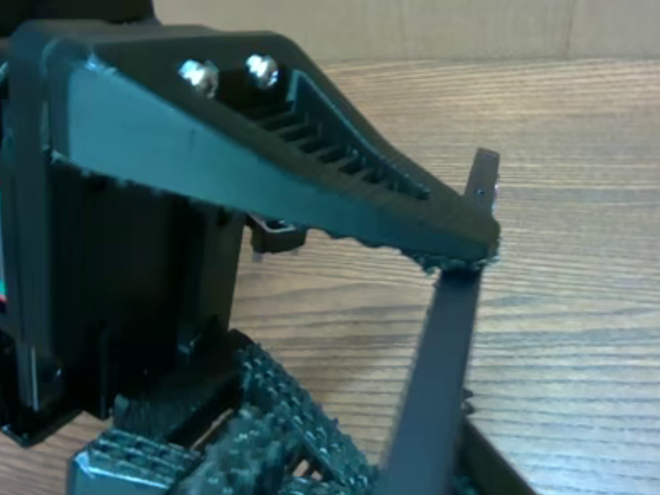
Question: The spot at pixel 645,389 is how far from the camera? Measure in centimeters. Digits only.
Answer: 29.2

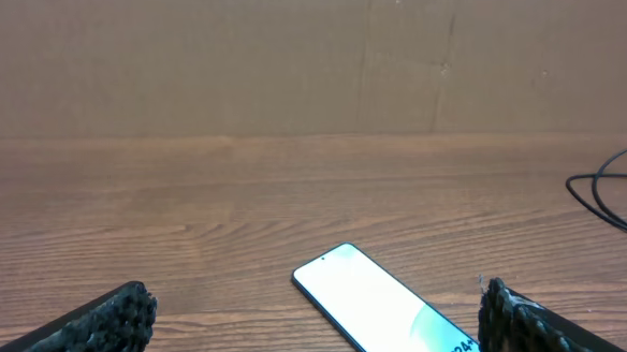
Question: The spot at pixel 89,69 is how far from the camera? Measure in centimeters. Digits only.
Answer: 54.5

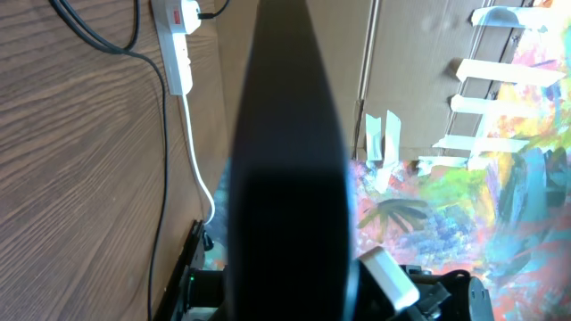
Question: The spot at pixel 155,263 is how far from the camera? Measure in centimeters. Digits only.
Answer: 45.1

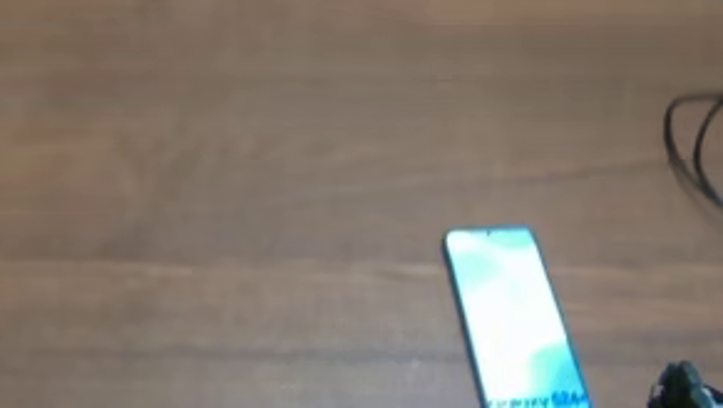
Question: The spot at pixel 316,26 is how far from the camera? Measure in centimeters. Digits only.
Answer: 81.1

